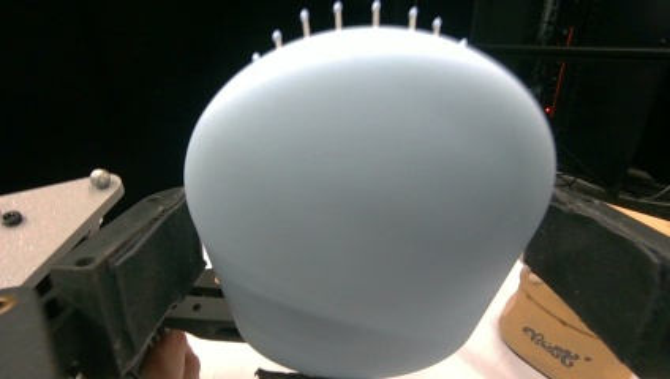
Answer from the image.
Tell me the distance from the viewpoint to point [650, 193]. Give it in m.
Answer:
Point [650, 193] sits about 1.488 m away.
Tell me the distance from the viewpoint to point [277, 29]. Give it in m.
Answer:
Point [277, 29] sits about 1.103 m away.
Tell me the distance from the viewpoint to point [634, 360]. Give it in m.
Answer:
Point [634, 360] sits about 0.066 m away.
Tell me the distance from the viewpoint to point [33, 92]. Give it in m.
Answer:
Point [33, 92] sits about 0.731 m away.
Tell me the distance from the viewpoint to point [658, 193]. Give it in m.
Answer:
Point [658, 193] sits about 1.480 m away.
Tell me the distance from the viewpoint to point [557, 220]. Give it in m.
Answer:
Point [557, 220] sits about 0.080 m away.
